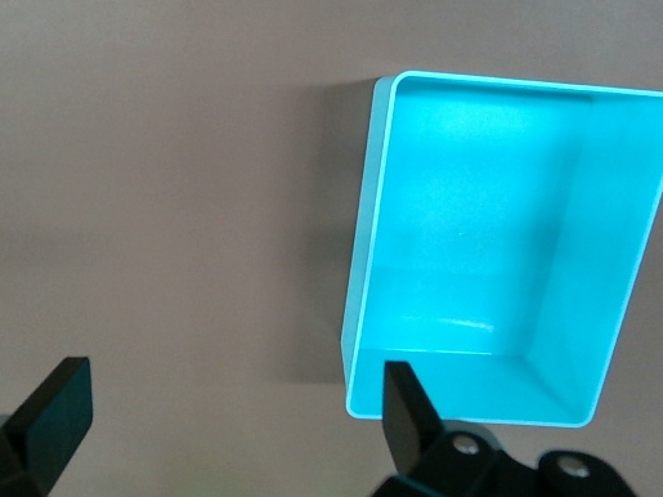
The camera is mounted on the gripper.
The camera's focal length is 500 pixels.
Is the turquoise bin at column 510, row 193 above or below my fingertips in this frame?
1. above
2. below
1
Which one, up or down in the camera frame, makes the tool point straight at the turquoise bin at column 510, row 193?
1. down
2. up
2
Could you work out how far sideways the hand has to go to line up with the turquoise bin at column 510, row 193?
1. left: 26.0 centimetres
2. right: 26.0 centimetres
2
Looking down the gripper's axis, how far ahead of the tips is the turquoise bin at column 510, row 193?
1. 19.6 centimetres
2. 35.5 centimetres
2
